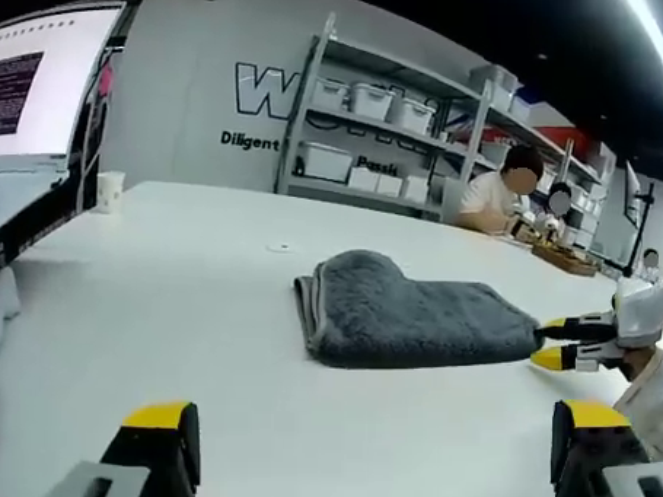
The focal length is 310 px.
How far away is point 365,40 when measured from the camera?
252.7 centimetres

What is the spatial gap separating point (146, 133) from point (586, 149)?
6.253 meters

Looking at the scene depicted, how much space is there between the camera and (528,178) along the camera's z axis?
4.506 feet

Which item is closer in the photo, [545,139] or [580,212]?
[545,139]

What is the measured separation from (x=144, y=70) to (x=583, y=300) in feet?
10.435

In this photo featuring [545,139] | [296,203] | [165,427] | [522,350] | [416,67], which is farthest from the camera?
[545,139]

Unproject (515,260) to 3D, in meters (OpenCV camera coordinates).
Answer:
(0.664, 0.034, 0.982)

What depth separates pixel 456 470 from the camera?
0.174m

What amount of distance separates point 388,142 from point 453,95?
0.836 meters

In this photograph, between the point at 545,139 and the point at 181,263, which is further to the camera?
the point at 545,139

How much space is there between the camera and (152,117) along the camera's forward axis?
2.167m

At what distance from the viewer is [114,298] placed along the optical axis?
296mm

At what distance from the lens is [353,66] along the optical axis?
99.31 inches

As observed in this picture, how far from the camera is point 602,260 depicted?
63.88 inches

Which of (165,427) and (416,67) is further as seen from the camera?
(416,67)

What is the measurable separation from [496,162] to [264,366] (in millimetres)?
3285

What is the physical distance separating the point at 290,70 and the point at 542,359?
9.463 ft

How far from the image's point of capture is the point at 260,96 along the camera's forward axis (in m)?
2.499

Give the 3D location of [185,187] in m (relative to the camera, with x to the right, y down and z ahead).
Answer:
(-0.490, -0.207, 0.938)

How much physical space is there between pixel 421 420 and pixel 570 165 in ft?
15.871

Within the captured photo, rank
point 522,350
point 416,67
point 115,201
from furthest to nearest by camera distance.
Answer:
point 416,67
point 115,201
point 522,350

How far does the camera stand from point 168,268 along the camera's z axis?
1.305ft

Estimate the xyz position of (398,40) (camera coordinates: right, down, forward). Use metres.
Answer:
(0.599, -2.155, 2.593)
